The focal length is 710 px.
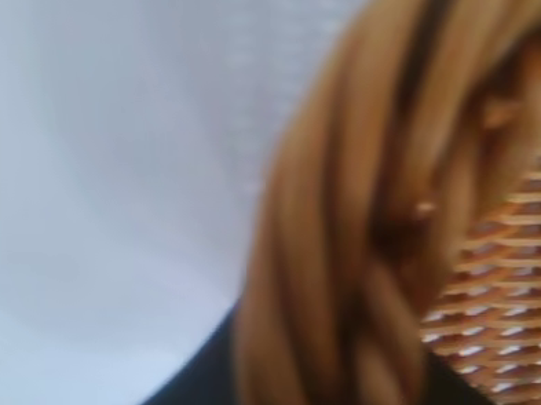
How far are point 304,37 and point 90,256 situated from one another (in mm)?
84

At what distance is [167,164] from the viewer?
0.197 m

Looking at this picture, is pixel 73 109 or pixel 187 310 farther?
pixel 187 310

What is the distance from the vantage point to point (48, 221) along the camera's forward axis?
194 mm

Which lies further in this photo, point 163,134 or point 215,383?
point 163,134

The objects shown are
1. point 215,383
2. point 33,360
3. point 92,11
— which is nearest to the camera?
point 215,383

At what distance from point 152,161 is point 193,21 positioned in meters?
0.039

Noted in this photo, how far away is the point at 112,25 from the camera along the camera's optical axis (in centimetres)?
18.2

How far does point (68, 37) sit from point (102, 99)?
1.7 centimetres

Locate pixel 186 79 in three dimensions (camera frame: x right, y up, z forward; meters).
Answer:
(-0.022, 0.033, 0.190)

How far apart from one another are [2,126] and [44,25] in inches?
1.08

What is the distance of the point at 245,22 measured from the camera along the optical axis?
18.9 centimetres

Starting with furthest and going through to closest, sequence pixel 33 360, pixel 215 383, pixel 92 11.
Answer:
pixel 33 360 > pixel 92 11 > pixel 215 383

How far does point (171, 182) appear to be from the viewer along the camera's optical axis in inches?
7.82

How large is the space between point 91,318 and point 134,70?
2.81 inches

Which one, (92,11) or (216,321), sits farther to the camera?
(216,321)

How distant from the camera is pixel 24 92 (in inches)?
7.17

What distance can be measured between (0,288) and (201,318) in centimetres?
5.6

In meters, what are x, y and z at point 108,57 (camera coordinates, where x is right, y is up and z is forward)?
(-0.041, 0.037, 0.184)

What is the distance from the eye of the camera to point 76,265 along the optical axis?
200 mm

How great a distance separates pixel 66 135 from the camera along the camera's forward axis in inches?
7.40

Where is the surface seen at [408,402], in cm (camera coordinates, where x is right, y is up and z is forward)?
(1.5, -2.2, 7.9)

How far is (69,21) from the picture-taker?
0.587ft
